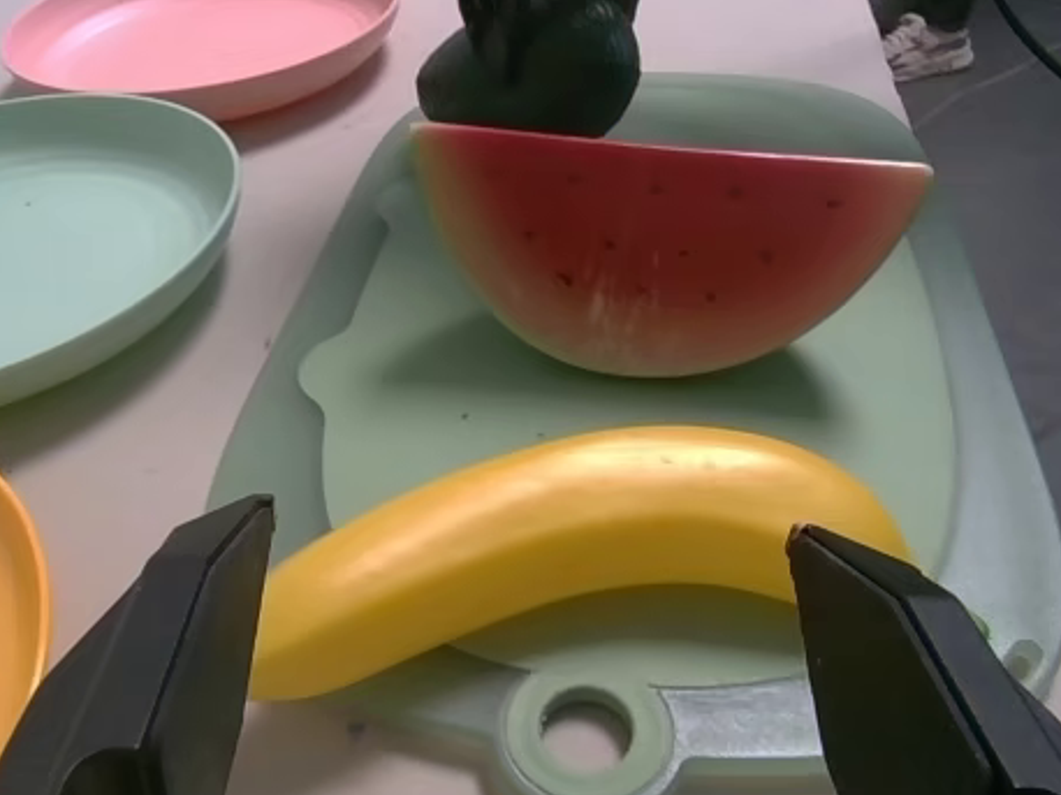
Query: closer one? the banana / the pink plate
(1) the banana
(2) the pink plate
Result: (1)
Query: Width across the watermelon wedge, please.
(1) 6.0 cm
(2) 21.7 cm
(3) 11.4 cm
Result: (1)
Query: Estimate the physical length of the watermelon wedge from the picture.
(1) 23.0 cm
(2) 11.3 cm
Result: (2)
